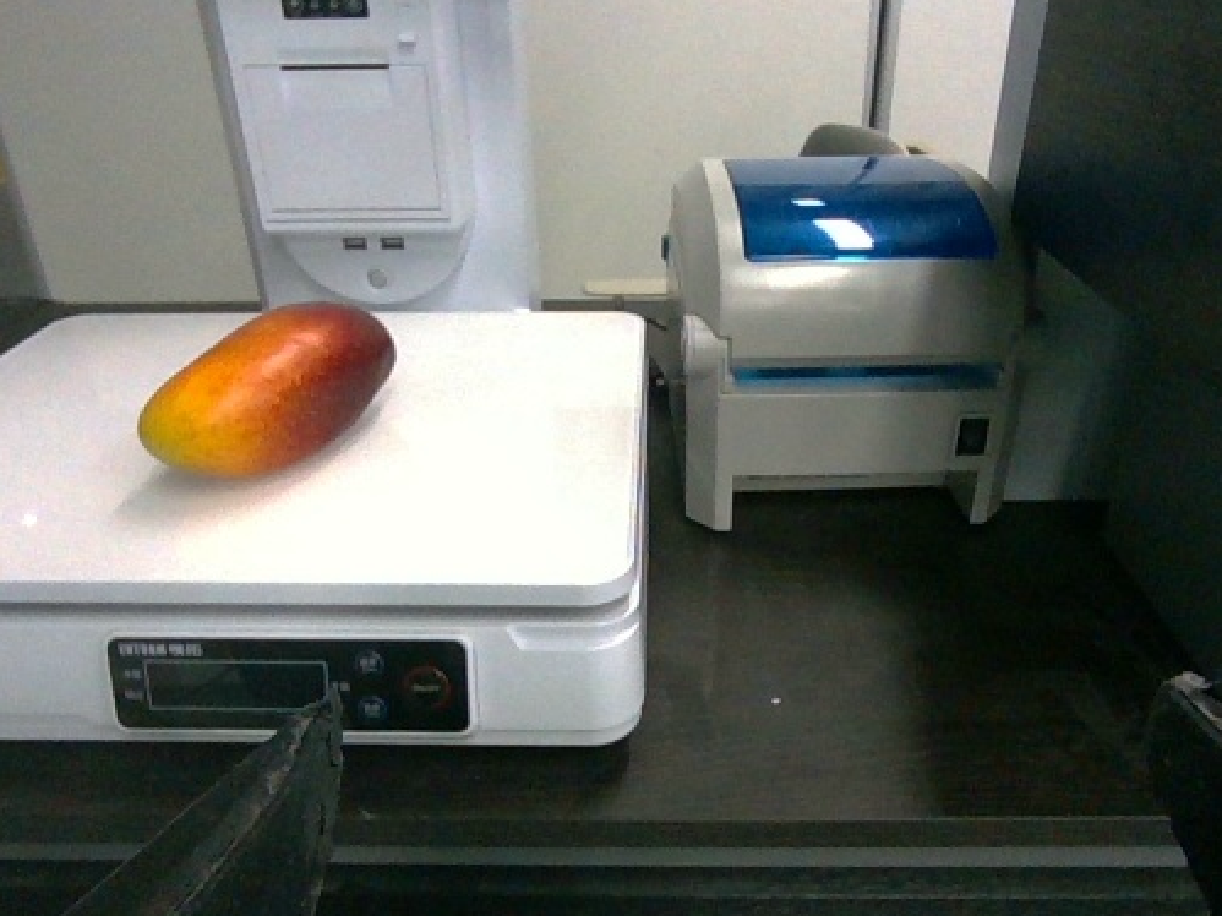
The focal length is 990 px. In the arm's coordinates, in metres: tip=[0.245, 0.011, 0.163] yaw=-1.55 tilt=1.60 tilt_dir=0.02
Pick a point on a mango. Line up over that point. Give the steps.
Mango: pixel (285, 385)
Spot straight below the gripper: below the image
Error right in the image ≈ -0.155 m
Error up in the image ≈ 0.289 m
Image right, in the arm's axes = (cos(yaw), sin(yaw)) = (cos(-1.55), sin(-1.55)) = (0.021, -1.000)
Image up, in the arm's axes = (-sin(yaw), cos(yaw)) = (1.000, 0.021)
Move = error right · image right + error up · image up = -0.155 · (0.021, -1.000) + 0.289 · (1.000, 0.021) = (0.286, 0.161) m
Target = tip + move = (0.245, 0.011) + (0.286, 0.161) = (0.531, 0.172) m
Length of the move = √(0.286² + 0.161²) = 0.328 m
Lined up before moving (within 0.02 m)? 0.328 ≥ 0.02, so no
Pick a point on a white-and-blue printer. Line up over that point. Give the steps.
White-and-blue printer: pixel (846, 290)
Spot straight below the gripper: below the image
Error right in the image ≈ 0.085 m
Error up in the image ≈ 0.393 m
Image right, in the arm's axes = (cos(yaw), sin(yaw)) = (cos(-1.55), sin(-1.55)) = (0.021, -1.000)
Image up, in the arm's axes = (-sin(yaw), cos(yaw)) = (1.000, 0.021)
Move = error right · image right + error up · image up = 0.085 · (0.021, -1.000) + 0.393 · (1.000, 0.021) = (0.395, -0.077) m
Target = tip + move = (0.245, 0.011) + (0.395, -0.077) = (0.640, -0.066) m
Length of the move = √(0.395² + (-0.077)²) = 0.402 m
Lined up before moving (within 0.02 m)? 0.402 ≥ 0.02, so no
